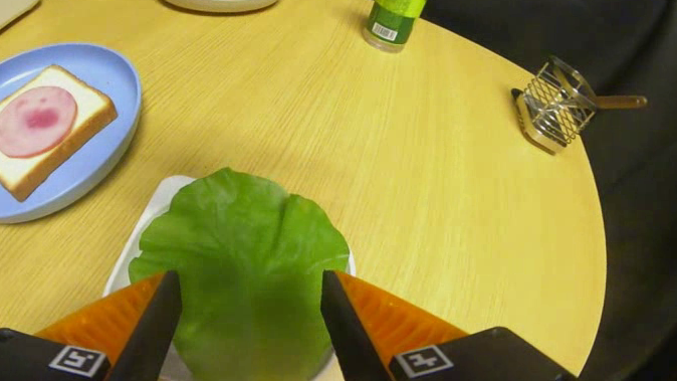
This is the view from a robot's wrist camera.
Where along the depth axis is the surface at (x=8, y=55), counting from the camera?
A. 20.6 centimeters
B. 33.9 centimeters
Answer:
A. 20.6 centimeters
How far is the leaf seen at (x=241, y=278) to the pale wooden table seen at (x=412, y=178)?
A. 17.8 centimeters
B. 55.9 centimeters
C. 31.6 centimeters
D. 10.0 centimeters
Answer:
A. 17.8 centimeters
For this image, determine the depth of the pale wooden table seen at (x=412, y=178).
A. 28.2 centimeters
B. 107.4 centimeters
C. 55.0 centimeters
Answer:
A. 28.2 centimeters
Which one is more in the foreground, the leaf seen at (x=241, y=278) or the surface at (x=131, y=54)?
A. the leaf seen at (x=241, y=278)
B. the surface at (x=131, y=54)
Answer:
A. the leaf seen at (x=241, y=278)
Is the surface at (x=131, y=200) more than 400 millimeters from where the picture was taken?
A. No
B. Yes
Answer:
A. No
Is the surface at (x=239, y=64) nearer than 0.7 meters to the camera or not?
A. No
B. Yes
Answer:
B. Yes
